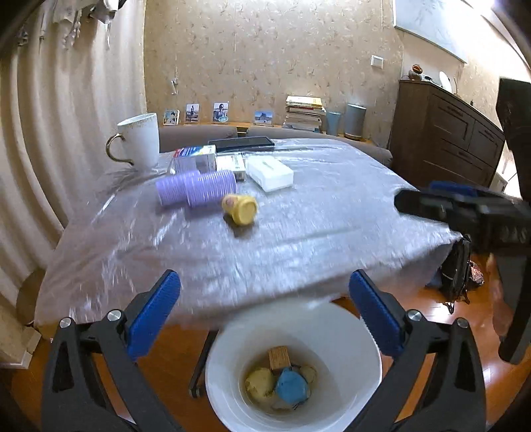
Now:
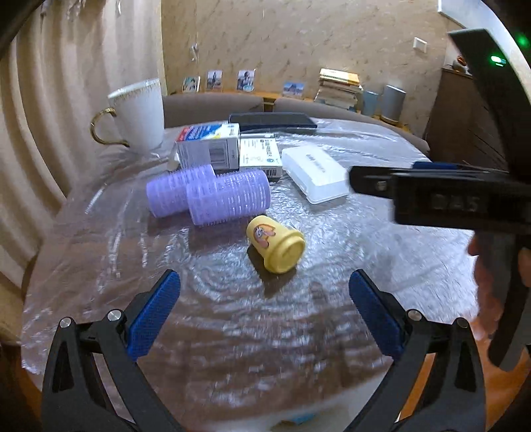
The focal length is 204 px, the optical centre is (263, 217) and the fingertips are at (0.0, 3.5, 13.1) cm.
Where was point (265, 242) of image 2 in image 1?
[232, 204]
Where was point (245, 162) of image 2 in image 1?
[220, 169]
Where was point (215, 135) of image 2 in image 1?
[199, 152]
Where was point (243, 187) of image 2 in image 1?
[219, 181]
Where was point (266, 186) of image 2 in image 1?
[234, 181]
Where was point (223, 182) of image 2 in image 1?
[207, 178]
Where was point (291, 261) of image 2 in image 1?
[249, 215]
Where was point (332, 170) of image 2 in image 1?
[279, 169]
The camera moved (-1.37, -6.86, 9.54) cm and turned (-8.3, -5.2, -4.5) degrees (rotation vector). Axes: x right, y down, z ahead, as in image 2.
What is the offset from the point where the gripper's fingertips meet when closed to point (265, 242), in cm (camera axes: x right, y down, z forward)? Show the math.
Match in image 1: (232, 204)
Lens distortion: small
Without the rotation = (232, 204) rotated by (8.3, 5.2, 4.5) degrees = (253, 172)
Parallax in y = 172 − 242 = -70 px
Pixels from centre = 172 − 217 = -45 px
Depth = (focal length × move down − pixels from centre × move ahead) ÷ parallax = (204 × (-6.86) − (-45) × 9.54) ÷ (-70) = (-1399.44 − (-429.3)) ÷ (-70) = -970.14 ÷ (-70) = 13.9 cm
Right of the camera = (x − centre x) × depth ÷ focal length = (265 − 263) × 13.9 ÷ 204 = 0.1 cm
Down from the camera = (y − centre y) × depth ÷ focal length = (242 − 217) × 13.9 ÷ 204 = 1.7 cm
Offset = (right, down, depth) − fingertips = (0.1, 1.7, 13.9) − (0.0, 3.5, 13.1) = (0.1, -1.8, 0.8) cm
Between the fingers? maybe
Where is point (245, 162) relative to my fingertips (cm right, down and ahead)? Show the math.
Match in image 1: (220, 169)
Lens distortion: small
Without the rotation = (220, 169) rotated by (8.3, 5.2, 4.5) degrees = (243, 135)
Parallax in y = 135 − 162 = -27 px
Pixels from centre = 135 − 217 = -82 px
Depth = (focal length × move down − pixels from centre × move ahead) ÷ parallax = (204 × (-6.86) − (-82) × 9.54) ÷ (-27) = (-1399.44 − (-782.28)) ÷ (-27) = -617.16 ÷ (-27) = 22.9 cm
Right of the camera = (x − centre x) × depth ÷ focal length = (245 − 263) × 22.9 ÷ 204 = -2.0 cm
Down from the camera = (y − centre y) × depth ÷ focal length = (162 − 217) × 22.9 ÷ 204 = -6.2 cm
Offset = (right, down, depth) − fingertips = (-2.0, -6.2, 22.9) − (0.0, 3.5, 13.1) = (-2.0, -9.7, 9.8) cm
Between the fingers? no
